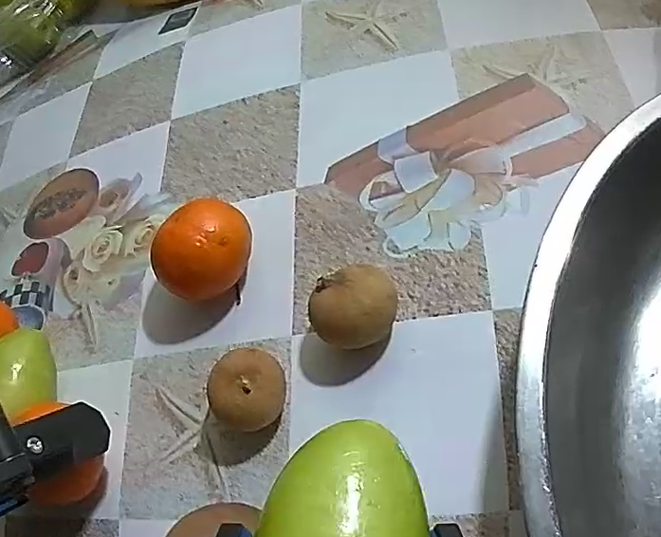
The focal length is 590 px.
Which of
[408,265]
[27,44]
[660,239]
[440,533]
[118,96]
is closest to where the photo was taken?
[440,533]

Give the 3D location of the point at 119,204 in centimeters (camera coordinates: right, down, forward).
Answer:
(-9.7, -3.3, 25.9)

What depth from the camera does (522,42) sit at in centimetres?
22.6

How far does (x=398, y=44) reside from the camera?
0.810ft

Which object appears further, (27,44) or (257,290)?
(27,44)

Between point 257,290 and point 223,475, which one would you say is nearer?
point 223,475

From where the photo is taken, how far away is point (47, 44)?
0.37m

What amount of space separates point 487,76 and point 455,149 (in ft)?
0.13

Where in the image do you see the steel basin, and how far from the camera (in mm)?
(602,269), 150 mm

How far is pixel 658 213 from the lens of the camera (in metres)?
0.16

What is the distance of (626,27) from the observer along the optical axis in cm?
21.4

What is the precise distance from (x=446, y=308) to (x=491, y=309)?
0.048ft

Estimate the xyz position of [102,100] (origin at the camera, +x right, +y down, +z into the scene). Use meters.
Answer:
(-0.127, -0.101, 0.305)

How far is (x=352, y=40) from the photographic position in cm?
25.8

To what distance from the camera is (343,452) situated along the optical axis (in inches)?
4.22

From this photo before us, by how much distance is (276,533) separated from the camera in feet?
0.32

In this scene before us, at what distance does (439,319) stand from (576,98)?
0.10 meters

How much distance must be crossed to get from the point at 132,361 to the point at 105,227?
74mm
